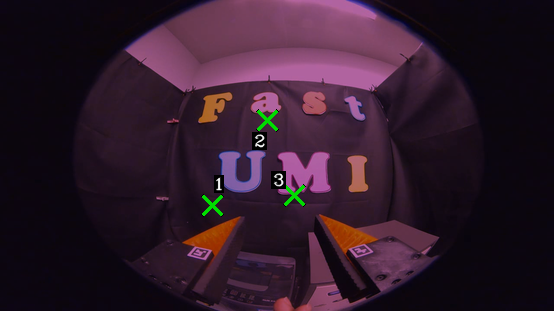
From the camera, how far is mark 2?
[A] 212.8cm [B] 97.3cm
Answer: [B]
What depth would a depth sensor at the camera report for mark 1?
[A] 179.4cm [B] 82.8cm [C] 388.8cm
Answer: [B]
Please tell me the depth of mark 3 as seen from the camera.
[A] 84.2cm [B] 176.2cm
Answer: [A]
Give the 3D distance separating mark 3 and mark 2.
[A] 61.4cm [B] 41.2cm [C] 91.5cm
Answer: [A]
